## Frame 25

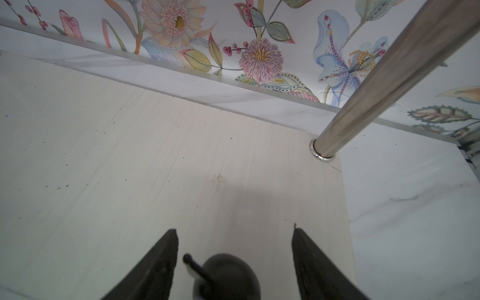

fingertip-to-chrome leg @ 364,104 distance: 14.5cm
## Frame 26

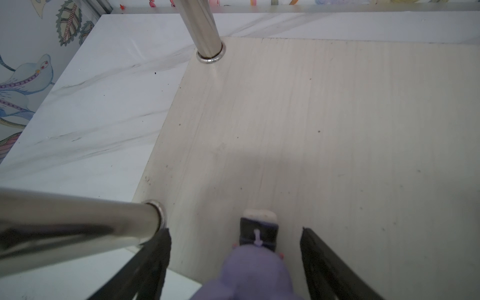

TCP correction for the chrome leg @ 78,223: 6.4cm to the left, 2.7cm up
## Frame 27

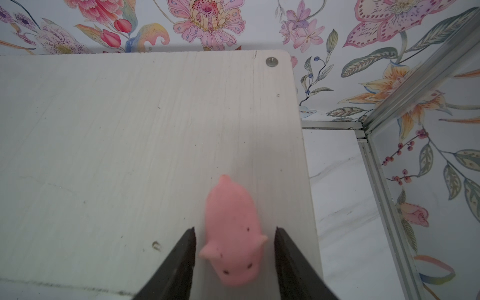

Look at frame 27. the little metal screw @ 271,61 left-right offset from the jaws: 4.1cm to the right
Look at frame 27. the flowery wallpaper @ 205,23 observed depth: 34.7cm
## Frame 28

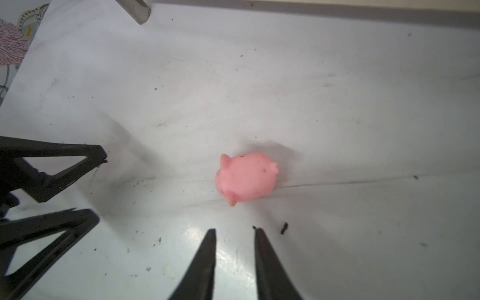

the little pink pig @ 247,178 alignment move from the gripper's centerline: 1.0cm to the right, 1.7cm up
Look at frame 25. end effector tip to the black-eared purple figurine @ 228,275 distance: 1.6cm
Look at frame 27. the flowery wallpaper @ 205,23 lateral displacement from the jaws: 5.3cm to the left
